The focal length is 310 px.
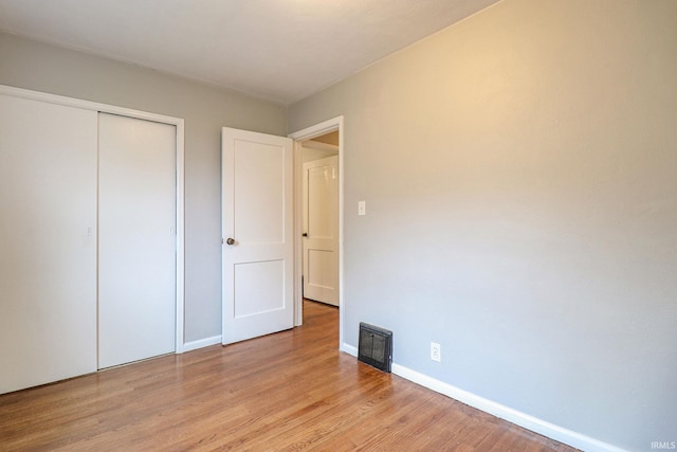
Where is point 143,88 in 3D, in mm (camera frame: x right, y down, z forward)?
(-1617, -1139, 2578)

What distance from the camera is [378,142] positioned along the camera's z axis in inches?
97.8

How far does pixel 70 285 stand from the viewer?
2.28 m

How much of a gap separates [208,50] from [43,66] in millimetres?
1131

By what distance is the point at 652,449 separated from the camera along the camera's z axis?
1365 millimetres

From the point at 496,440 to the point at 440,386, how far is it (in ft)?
1.63

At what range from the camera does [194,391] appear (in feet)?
6.95

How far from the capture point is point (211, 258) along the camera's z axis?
294 cm

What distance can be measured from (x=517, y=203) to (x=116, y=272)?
2912 millimetres

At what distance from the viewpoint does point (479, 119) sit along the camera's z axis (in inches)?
74.8

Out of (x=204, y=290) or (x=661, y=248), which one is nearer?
(x=661, y=248)

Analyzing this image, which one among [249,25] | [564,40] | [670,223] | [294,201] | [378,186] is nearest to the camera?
[670,223]

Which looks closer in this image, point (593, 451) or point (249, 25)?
point (593, 451)

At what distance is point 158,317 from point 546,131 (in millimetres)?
3122

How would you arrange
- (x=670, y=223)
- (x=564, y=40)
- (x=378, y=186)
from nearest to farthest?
(x=670, y=223)
(x=564, y=40)
(x=378, y=186)

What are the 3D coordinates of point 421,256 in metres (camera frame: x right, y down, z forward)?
(0.59, 0.22, 2.20)

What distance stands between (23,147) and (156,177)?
80 centimetres

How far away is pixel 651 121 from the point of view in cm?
136

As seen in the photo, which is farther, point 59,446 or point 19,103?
point 19,103

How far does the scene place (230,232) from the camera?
2.94 metres

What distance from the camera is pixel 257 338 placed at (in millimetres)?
3100

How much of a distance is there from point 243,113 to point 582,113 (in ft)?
9.05

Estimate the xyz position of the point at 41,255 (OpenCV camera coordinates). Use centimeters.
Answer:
(-207, 21, 218)
